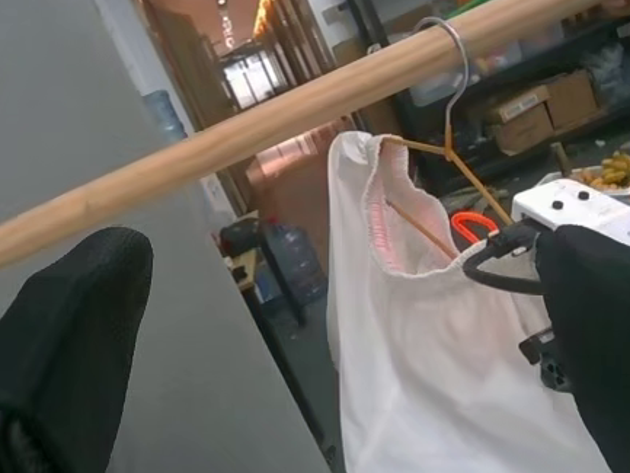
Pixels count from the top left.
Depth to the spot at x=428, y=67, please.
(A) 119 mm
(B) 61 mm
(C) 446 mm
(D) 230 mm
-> (D) 230 mm
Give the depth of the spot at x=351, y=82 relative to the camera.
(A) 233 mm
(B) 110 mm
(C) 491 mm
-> (A) 233 mm
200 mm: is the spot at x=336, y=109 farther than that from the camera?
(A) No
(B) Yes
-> (B) Yes
